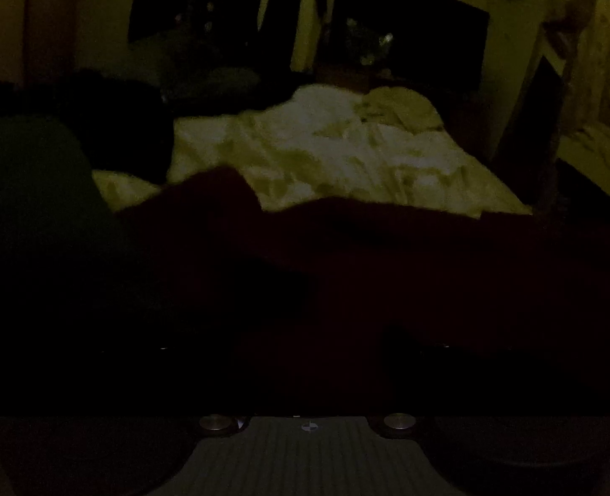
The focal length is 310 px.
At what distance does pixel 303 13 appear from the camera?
1.574 m

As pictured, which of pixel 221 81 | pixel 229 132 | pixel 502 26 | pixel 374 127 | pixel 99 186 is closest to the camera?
pixel 99 186

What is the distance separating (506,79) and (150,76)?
2355mm

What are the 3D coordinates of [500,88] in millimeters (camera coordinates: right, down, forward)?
(1463, -1210, 1809)

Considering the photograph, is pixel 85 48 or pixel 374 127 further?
pixel 85 48

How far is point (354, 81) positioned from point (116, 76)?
1576 mm

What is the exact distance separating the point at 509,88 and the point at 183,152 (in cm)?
236.0

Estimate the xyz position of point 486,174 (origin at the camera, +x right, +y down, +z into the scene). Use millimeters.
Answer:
(352, -145, 530)

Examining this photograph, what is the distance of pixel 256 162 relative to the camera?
0.495m

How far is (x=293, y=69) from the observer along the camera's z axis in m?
1.766

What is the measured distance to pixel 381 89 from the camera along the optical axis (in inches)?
38.35

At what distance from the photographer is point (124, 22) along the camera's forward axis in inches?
67.14

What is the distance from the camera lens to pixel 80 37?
1.746 metres

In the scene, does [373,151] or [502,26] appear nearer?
[373,151]

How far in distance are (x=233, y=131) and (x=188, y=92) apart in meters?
0.179

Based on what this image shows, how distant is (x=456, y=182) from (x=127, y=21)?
104.15 inches

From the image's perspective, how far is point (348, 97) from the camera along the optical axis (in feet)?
3.247

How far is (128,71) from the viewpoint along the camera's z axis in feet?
1.665

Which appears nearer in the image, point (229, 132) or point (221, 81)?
point (229, 132)

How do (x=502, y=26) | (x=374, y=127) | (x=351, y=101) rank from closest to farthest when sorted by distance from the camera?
(x=374, y=127) → (x=351, y=101) → (x=502, y=26)

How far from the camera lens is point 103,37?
176.0 centimetres

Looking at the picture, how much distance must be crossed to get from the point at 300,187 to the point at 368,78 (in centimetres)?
158.8

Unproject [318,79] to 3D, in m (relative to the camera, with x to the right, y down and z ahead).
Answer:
(0.082, -1.062, 1.795)
